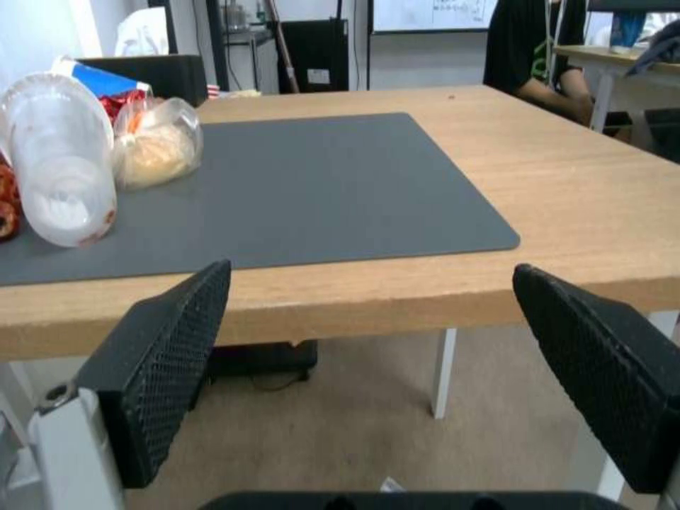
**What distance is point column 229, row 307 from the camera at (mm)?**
206 millimetres, roughly.

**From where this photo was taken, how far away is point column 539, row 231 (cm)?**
Looks like 25.9 centimetres.

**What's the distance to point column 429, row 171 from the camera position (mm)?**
Somewhere near 368 millimetres.

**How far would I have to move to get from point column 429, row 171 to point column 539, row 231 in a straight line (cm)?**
Straight line: 13.4 centimetres.

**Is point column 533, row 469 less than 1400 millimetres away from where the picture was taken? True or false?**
True

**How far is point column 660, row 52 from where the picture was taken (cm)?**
Point column 660, row 52 sits about 93.9 centimetres away.

